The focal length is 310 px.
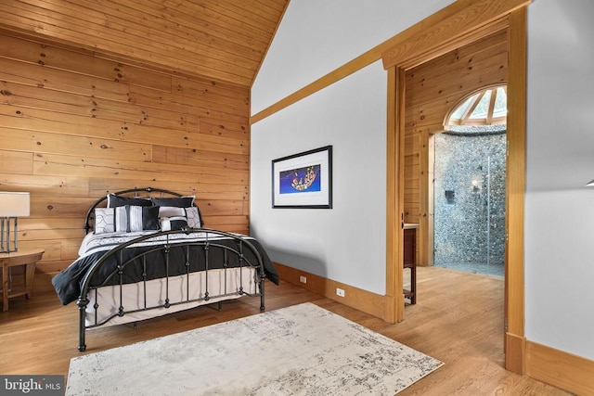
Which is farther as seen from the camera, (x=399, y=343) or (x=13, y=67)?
(x=13, y=67)

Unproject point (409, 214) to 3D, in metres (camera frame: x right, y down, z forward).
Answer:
(2.00, 0.30, 5.46)

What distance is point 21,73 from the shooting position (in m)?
3.64

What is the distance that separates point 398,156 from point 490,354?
1.65 metres

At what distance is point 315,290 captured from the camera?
3.61 meters

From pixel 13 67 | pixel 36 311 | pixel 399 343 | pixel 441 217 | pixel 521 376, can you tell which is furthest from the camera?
pixel 441 217

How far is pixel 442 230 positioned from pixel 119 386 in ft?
16.6

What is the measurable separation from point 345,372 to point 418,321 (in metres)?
1.17

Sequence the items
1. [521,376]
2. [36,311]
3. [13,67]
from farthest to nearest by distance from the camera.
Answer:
[13,67] > [36,311] > [521,376]

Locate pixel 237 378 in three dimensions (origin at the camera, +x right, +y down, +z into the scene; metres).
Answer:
(-0.36, 1.08, 1.83)

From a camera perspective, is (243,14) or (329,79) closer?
(329,79)

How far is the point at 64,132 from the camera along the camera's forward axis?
3.87 metres

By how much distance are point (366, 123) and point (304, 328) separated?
1.97 metres

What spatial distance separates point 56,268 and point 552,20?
527cm

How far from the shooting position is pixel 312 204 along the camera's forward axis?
12.1 feet

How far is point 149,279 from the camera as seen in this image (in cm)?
256

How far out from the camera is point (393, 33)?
9.14ft

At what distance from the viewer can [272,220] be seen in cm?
456

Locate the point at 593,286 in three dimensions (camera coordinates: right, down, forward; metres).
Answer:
(1.59, 0.47, 1.65)

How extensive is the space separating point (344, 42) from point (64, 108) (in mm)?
3540

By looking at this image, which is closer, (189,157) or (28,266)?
(28,266)

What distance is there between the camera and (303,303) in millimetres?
3219

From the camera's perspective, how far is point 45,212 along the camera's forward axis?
3.75 metres
